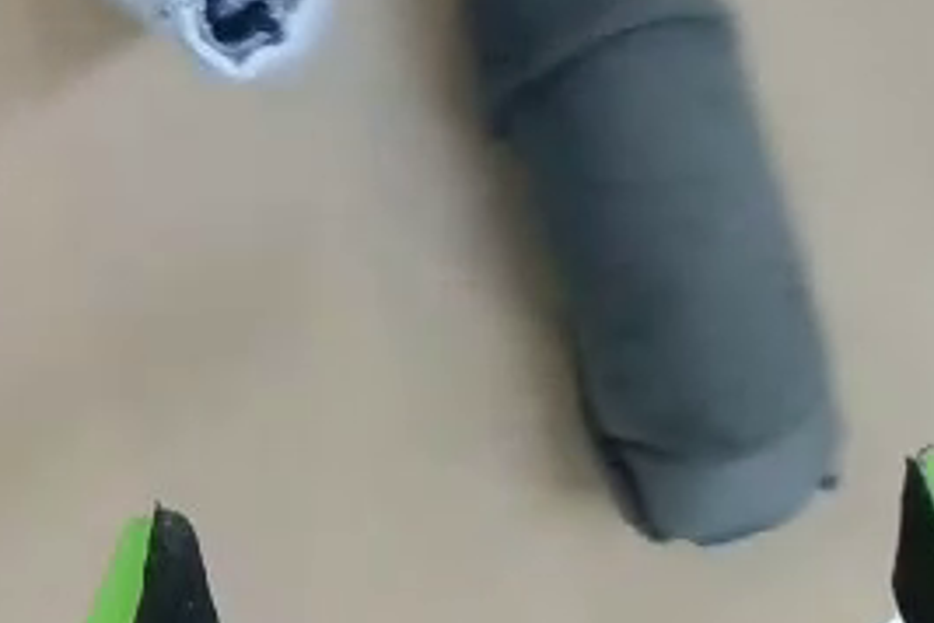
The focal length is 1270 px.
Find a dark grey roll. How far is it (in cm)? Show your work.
Position in the image: (613, 89)
Edge pixels: (540, 232), (772, 166)
Apparent size = √((772 - 540)² + (232 - 166)²) = 241 px
Physical size ≈ 7.0 cm
Depth = focal length · physical size / apparent size = 1270 · 7.0 / 241 = 36.9 cm
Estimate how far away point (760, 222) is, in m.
0.35
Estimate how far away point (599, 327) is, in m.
0.36
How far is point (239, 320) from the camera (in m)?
0.39
